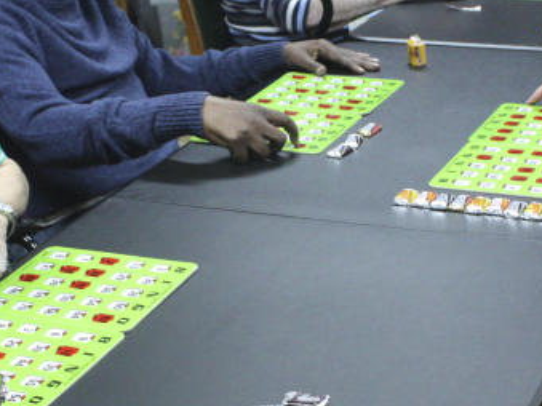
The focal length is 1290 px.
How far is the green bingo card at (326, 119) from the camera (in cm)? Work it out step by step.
Edge pixels: (289, 152), (393, 78)
Real size ≈ 25.8 cm
Size in pixels = √((393 − 289)² + (152 − 78)²) = 128 px
Distance from the camera = focal length × real size / size in pixels = 1290 × 25.8 / 128 = 260.0 cm
